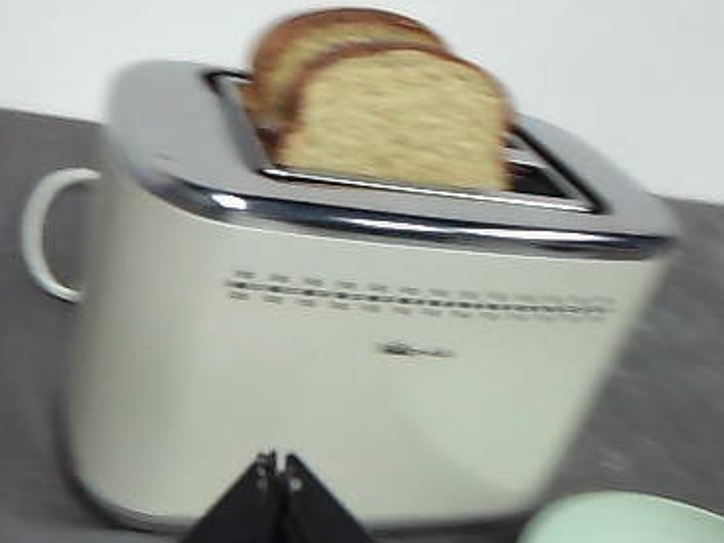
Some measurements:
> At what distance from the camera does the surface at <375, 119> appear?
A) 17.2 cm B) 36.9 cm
B
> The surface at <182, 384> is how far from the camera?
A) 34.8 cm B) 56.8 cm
A
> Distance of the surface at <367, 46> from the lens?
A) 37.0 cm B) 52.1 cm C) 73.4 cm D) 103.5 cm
A
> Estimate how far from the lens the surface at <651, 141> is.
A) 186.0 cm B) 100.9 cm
B
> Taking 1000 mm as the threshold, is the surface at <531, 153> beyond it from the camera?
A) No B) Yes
A
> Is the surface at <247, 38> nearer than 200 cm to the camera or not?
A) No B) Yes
B
